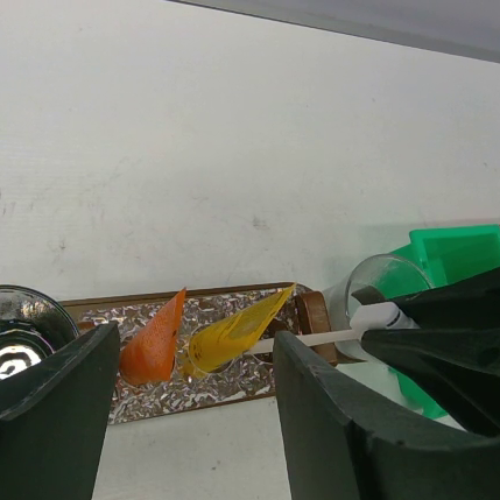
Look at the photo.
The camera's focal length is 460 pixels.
Straight-line range from the fingertips to the foil-lined tray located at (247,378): nineteen centimetres.
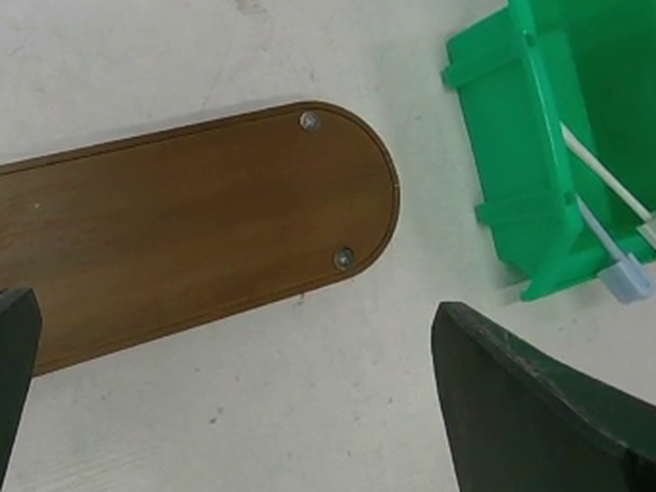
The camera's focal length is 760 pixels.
Straight-line range from the fingertips to the green bin located at (583,49): forty-four centimetres.
